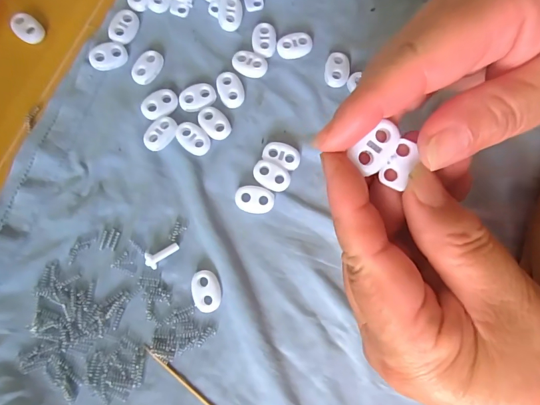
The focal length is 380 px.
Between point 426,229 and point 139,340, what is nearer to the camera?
point 426,229

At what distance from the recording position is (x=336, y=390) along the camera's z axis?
20.1 centimetres

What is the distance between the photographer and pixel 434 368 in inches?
4.67

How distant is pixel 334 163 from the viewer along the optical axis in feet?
0.439

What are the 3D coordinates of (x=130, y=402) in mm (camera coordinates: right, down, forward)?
(-74, 105, 198)

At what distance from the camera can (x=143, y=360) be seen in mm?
203

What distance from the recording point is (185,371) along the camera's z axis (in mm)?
202

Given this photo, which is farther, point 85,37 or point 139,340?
point 85,37

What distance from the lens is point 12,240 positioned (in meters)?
0.211

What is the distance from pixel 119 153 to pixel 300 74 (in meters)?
0.121

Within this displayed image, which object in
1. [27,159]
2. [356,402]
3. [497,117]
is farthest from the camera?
[27,159]

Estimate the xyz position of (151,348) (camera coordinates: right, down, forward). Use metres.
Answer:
(-0.064, 0.079, 0.203)

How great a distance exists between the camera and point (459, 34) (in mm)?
120

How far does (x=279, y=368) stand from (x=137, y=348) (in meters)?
0.077

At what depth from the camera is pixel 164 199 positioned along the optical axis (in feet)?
0.721

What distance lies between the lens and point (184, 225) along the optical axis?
0.708ft

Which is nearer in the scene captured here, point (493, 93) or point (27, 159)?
point (493, 93)

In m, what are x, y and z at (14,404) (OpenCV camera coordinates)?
(-0.130, 0.103, 0.191)

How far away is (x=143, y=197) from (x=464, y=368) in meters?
0.177

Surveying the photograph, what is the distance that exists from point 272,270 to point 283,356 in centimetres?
4.6

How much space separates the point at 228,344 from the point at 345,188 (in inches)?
4.74

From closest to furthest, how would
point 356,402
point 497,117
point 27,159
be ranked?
point 497,117
point 356,402
point 27,159

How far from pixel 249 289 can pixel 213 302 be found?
20 millimetres
